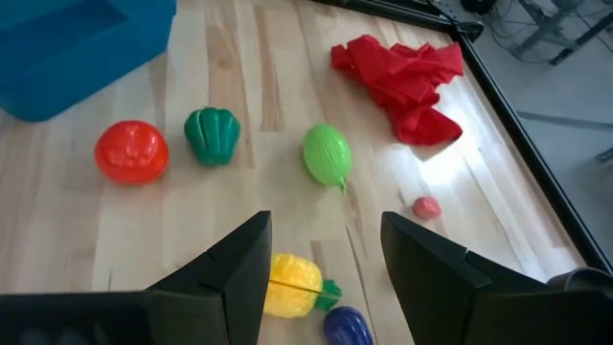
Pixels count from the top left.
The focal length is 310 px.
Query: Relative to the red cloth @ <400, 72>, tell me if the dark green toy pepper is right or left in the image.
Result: left
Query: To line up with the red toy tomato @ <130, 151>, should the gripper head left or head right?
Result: left
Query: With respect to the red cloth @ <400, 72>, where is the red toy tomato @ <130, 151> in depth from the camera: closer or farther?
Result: closer
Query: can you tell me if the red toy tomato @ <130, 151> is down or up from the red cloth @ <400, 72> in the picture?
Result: down
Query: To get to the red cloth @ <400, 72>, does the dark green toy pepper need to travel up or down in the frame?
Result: up
